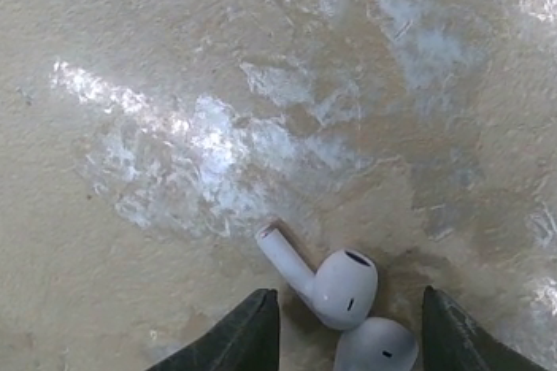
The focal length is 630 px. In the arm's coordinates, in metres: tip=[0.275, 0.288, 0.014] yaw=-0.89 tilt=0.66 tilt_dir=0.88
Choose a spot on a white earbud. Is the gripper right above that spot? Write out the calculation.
White earbud: at (376, 352)
Spot straight below the gripper: (349, 303)
Gap right in the image ≈ 0.007 m
Gap up in the image ≈ -0.012 m
Image right, in the arm's axes = (cos(yaw), sin(yaw)) = (cos(-0.89), sin(-0.89)) = (0.629, -0.777)
Image up, in the arm's axes = (-sin(yaw), cos(yaw)) = (0.777, 0.629)
Move = gap right · image right + gap up · image up = 0.007 · (0.629, -0.777) + (-0.012) · (0.777, 0.629) = (-0.005, -0.013) m
New position = tip + move = (0.275, 0.288) + (-0.005, -0.013) = (0.270, 0.275) m
Length of the move = √((-0.005)² + (-0.013)²) = 0.014 m
Lined up (within 0.02 m)? 0.014 < 0.02, so yes
